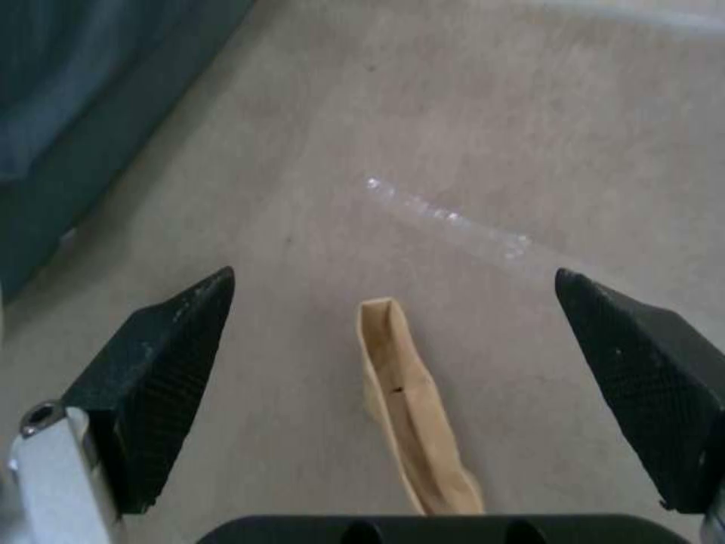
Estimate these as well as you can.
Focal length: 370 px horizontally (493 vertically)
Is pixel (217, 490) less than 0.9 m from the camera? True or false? True.
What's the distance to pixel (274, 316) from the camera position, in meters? 0.520
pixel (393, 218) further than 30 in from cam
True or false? False.
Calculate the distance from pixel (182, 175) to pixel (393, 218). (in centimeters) 39.2
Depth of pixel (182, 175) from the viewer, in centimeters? 67.3
